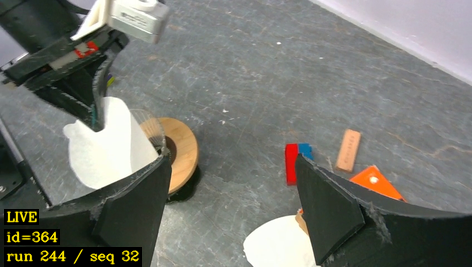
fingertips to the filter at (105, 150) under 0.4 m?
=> yep
